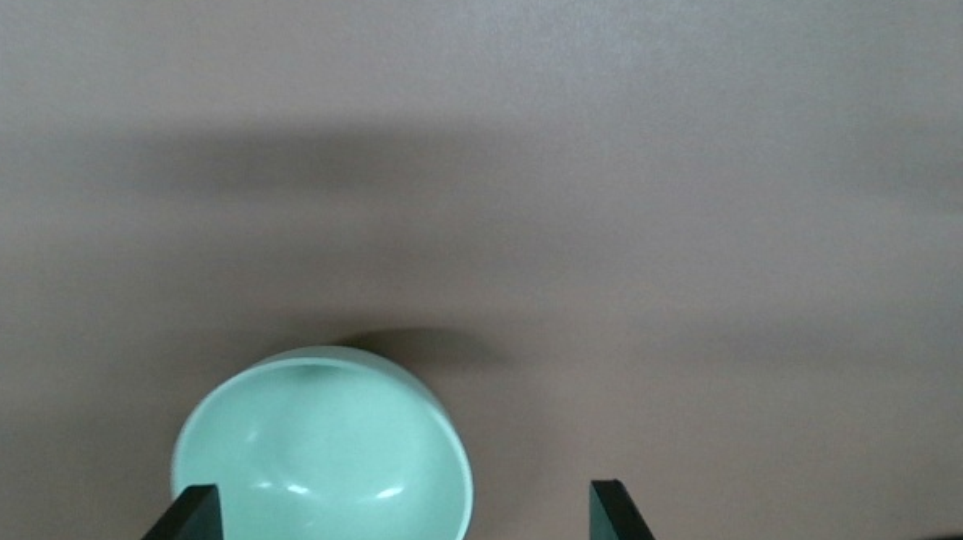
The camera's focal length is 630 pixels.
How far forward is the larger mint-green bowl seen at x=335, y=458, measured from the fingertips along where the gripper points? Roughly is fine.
0.16 m
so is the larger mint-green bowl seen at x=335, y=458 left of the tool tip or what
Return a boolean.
true
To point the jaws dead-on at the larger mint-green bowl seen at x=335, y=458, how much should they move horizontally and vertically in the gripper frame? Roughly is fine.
left: 0.05 m / down: 0.06 m
